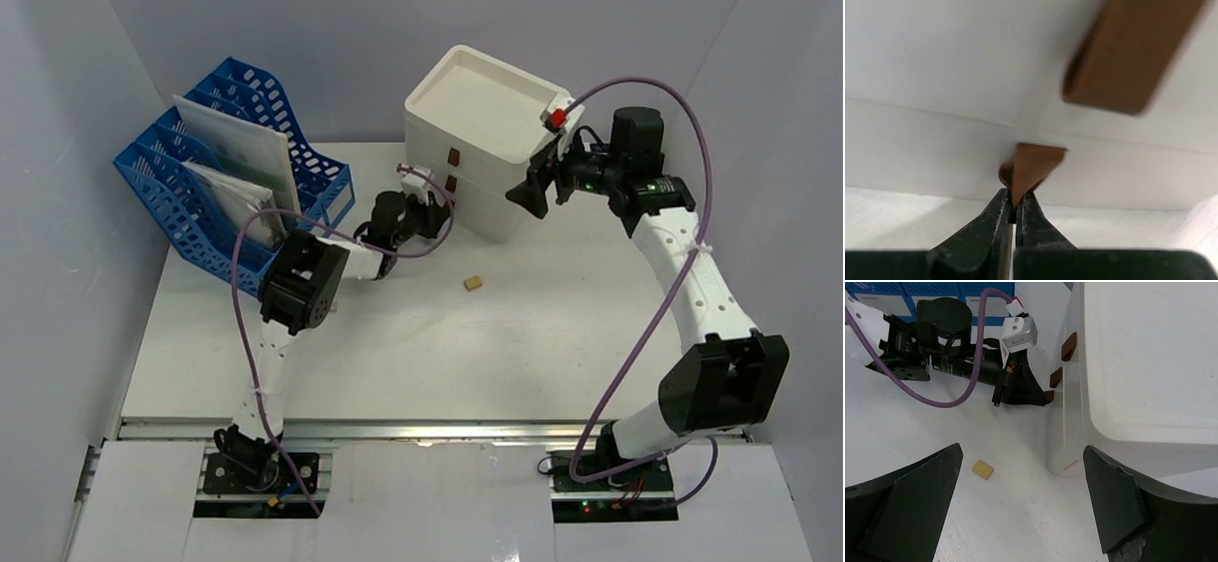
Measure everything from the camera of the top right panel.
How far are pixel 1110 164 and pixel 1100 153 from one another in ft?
0.04

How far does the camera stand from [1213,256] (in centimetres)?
19.5

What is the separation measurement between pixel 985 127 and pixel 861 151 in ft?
0.17

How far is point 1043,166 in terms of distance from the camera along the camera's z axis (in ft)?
0.42

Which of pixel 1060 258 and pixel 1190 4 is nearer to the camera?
pixel 1060 258

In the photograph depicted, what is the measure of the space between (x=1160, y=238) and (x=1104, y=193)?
5.4cm

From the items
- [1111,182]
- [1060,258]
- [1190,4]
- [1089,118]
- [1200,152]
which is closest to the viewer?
[1060,258]

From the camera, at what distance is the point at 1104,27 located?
0.07 meters

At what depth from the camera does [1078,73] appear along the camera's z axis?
8.2 centimetres

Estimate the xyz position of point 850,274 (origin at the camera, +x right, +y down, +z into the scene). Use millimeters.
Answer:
(-18, 14, 32)

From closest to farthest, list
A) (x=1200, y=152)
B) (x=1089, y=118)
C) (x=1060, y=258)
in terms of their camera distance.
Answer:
(x=1060, y=258)
(x=1089, y=118)
(x=1200, y=152)

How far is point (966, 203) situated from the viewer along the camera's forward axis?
0.17 m

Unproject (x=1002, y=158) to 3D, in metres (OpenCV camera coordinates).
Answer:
(-0.012, 0.007, 0.132)

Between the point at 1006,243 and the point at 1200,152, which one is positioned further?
the point at 1200,152

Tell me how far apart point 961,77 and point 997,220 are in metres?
0.04

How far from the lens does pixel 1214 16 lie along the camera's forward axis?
0.254 feet

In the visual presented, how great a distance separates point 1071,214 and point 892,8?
13.9 cm

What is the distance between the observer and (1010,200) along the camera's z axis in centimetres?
13.1

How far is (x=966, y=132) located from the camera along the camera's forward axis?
0.12m

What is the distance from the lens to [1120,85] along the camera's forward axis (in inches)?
3.21

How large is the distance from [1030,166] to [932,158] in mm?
40

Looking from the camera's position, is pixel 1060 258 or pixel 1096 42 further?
pixel 1096 42

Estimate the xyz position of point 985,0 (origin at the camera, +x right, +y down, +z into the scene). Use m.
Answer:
(-0.010, -0.030, 0.072)
